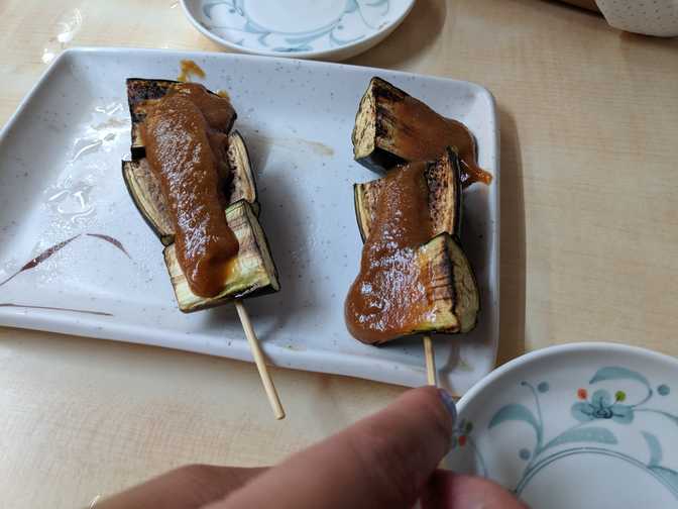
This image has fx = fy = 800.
- the grilled eggplant skewer at (201, 200) end-to-end length: 15.1 cm.
- width of the grilled eggplant skewer at (201, 200) in scene: 4.8 cm.
- the grilled eggplant skewer at (201, 200) range from camera: 33.4 cm.
